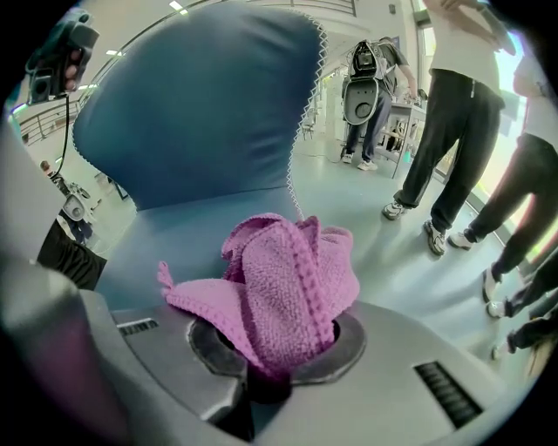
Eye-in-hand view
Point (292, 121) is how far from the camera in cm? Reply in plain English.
16.2 centimetres or so.

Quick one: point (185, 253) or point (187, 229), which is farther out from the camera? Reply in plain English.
point (187, 229)

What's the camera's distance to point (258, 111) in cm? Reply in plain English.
I'd say 15.1 centimetres.

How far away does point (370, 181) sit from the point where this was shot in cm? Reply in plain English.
Maybe 110.7 centimetres.

